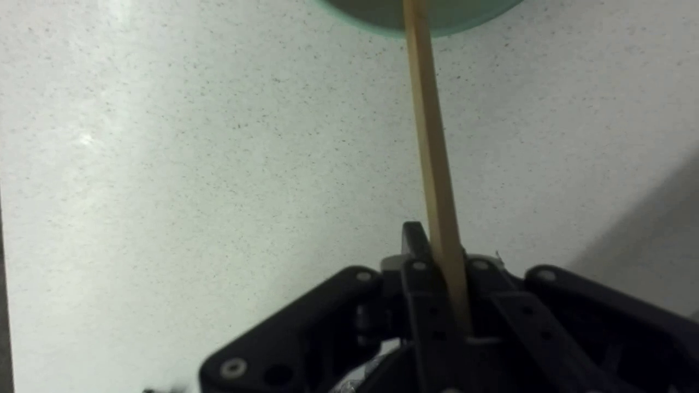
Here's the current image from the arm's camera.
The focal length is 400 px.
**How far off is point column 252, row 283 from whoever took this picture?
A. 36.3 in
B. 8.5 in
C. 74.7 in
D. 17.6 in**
D

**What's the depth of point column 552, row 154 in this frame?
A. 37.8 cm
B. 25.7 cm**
A

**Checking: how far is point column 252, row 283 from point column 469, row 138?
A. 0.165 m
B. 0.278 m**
B

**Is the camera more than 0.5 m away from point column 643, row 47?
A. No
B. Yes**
A

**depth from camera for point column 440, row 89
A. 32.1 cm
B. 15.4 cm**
A

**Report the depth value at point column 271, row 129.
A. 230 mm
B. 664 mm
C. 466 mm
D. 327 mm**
D

